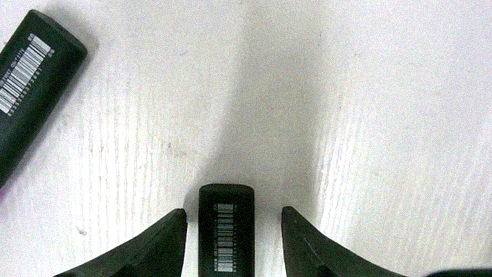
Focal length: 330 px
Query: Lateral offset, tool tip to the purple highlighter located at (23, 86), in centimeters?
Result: 7.9 cm to the left
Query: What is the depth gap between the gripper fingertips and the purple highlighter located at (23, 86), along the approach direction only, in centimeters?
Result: 2.3 cm
